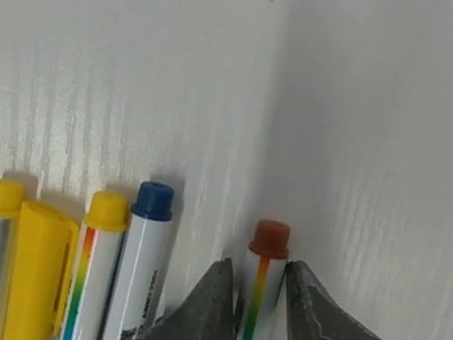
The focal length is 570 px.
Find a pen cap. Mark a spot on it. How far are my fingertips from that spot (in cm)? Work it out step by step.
Where the fingertips would meet: pixel (259, 272), depth ≈ 15.0 cm
Pen cap: pixel (45, 226), depth ≈ 14.1 cm
Ahead = object depth - fingertip depth = 14.1 - 15.0 = -0.9 cm
Right of the fingertips ≈ -5.3 cm
Down from the fingertips ≈ -1.2 cm
Distance = sqrt(ahead^2 + right^2 + down^2) = sqrt((-0.9)^2 + (-5.3)^2 + (-1.2)^2) = 5.5 cm
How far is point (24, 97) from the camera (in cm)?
14.2
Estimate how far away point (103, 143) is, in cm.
14.5
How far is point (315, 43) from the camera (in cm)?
14.2
